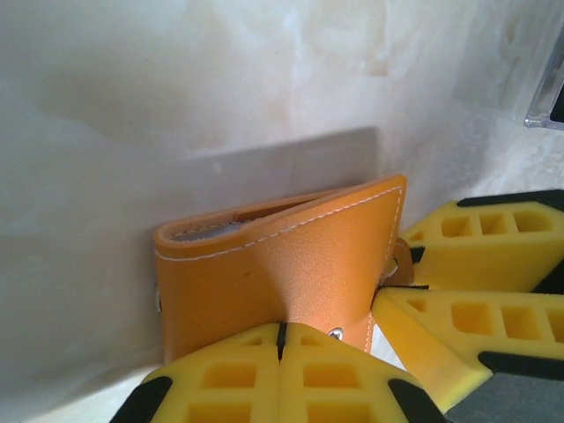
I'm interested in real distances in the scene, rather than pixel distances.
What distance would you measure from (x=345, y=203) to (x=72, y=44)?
0.064 meters

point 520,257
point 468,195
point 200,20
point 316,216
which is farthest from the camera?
point 468,195

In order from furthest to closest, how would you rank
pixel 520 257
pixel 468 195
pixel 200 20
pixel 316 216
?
pixel 468 195 → pixel 520 257 → pixel 316 216 → pixel 200 20

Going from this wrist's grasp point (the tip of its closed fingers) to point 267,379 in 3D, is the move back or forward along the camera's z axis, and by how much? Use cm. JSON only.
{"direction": "back", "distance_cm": 3.1}

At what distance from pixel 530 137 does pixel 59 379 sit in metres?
0.266

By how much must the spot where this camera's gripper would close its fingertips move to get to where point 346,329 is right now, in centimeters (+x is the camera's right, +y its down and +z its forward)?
(2.2, 0.3, 1.8)

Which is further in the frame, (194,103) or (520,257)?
(520,257)

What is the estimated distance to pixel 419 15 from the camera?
0.325 feet

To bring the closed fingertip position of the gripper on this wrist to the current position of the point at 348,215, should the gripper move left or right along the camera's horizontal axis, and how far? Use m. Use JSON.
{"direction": "right", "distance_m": 0.018}

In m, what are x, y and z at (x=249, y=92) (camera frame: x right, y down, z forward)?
(-0.006, -0.026, 0.073)

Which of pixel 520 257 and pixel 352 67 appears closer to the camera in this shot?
pixel 352 67

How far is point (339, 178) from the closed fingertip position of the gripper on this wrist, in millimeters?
50

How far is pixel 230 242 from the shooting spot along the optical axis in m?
0.071

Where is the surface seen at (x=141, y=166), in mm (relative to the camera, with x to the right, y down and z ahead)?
(-25, -9, 65)

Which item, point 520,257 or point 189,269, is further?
point 520,257

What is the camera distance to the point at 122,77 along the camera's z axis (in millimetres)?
57

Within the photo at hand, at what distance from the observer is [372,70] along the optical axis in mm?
96

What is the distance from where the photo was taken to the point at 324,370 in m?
0.070

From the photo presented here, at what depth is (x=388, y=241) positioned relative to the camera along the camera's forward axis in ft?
0.350

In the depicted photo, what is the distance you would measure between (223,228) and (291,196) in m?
0.024

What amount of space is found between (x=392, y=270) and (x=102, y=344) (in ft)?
0.295

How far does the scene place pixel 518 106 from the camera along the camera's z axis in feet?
0.594

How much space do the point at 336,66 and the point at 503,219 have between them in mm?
84

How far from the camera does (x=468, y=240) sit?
0.119m

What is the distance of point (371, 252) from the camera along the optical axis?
0.103 metres

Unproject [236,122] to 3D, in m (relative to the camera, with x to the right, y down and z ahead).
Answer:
(-0.008, -0.020, 0.074)

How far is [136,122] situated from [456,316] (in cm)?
10.4
